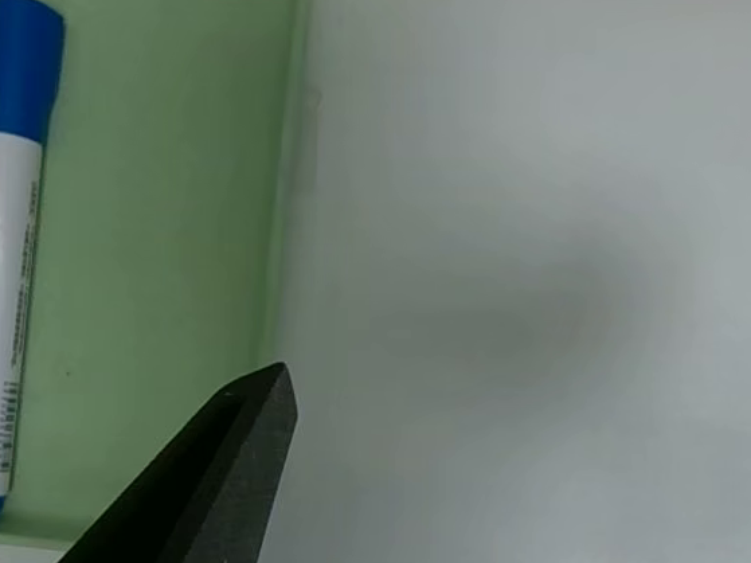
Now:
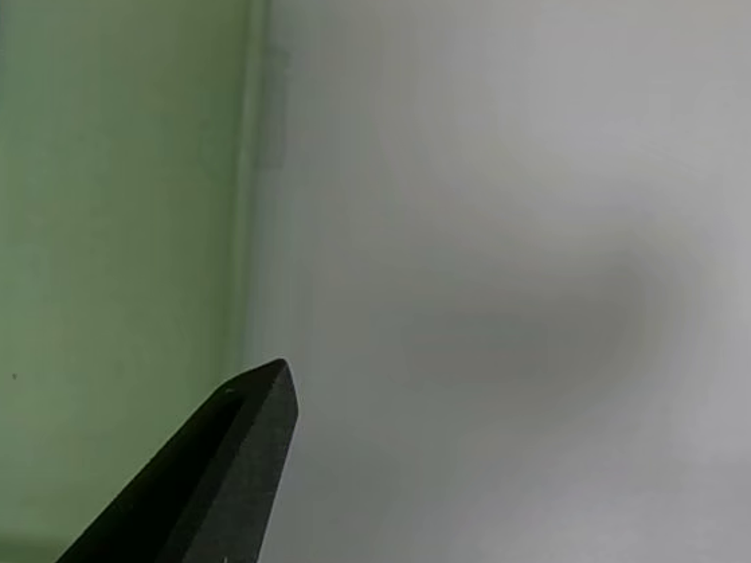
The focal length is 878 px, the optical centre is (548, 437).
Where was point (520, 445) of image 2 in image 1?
[523, 443]
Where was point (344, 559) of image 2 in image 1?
[361, 544]
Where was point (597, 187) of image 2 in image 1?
[596, 210]
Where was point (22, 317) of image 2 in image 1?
[77, 320]
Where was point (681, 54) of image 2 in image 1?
[675, 92]
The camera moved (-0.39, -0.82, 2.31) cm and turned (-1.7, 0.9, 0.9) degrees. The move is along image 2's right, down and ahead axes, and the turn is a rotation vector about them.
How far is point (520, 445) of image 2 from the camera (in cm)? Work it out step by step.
Same point in image 1: (523, 443)
Lens distortion: small
With the camera's turn undone = (523, 443) rotated by (1.7, -0.9, -0.9) degrees = (509, 417)
Disparity in y = 417 - 445 = -28 px
Pixels from centre = 417 - 437 = -20 px
Depth = (focal length × move down - pixels from centre × move ahead) / disparity = (878 × (-0.82) - (-20) × 2.31) / (-28) = (-719.96 - (-46.2)) / (-28) = -673.76 / (-28) = 24.1 cm
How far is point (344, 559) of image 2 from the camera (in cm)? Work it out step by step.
Same point in image 1: (361, 544)
Lens distortion: small
With the camera's turn undone = (361, 544) rotated by (1.7, -0.9, -0.9) degrees = (349, 521)
Disparity in y = 521 - 559 = -38 px
Pixels from centre = 521 - 437 = 84 px
Depth = (focal length × move down - pixels from centre × move ahead) / disparity = (878 × (-0.82) - 84 × 2.31) / (-38) = (-719.96 - 194.04) / (-38) = -914 / (-38) = 24.1 cm
